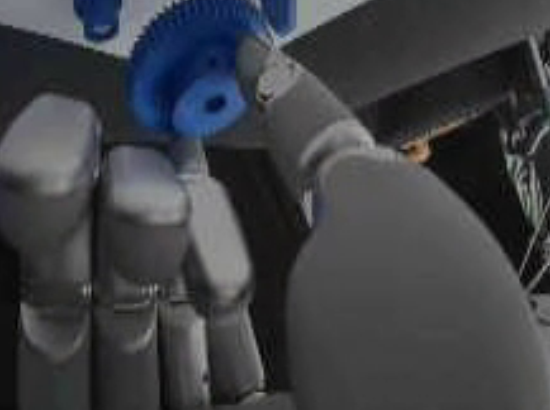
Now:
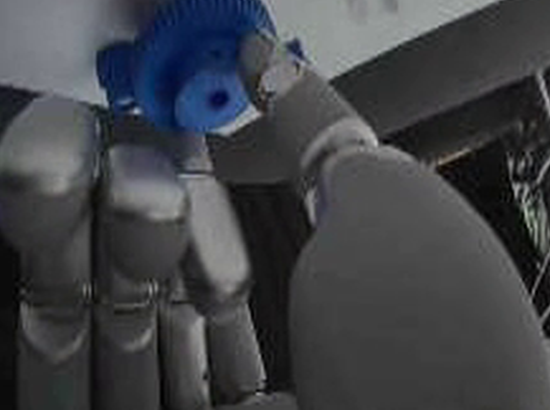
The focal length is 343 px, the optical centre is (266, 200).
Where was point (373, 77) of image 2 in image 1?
[365, 27]
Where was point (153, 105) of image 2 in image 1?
moved
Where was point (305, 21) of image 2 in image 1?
out of view
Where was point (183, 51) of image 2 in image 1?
moved
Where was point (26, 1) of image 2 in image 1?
out of view
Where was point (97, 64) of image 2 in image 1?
out of view
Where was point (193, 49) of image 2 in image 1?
moved
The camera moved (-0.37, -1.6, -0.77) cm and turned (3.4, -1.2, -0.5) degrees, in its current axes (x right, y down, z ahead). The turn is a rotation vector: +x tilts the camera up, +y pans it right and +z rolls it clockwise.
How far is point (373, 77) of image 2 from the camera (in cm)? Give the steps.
In image 1: (365, 27)
Lens distortion: too large to triangulate
Estimated depth: about 29.5 cm
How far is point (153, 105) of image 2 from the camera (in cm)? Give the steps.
In image 1: it moved, so can't triangulate
Estimated depth: about 12.2 cm
